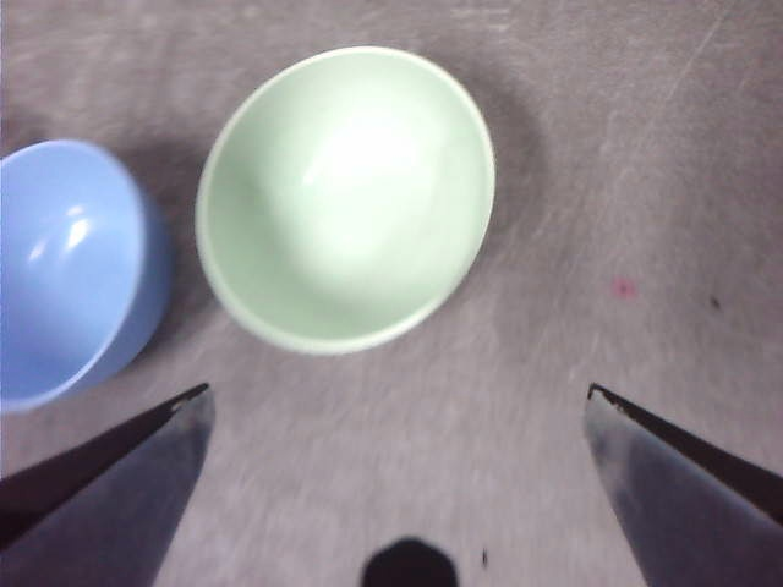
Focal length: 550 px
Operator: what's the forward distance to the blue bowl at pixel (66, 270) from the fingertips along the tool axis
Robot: approx. 7.9 in
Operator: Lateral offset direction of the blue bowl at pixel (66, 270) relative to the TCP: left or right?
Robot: left
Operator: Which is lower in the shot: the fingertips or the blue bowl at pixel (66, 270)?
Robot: the fingertips
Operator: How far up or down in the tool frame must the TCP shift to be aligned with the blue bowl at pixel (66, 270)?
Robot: down: 1.4 in
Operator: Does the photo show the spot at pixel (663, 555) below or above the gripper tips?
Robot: below
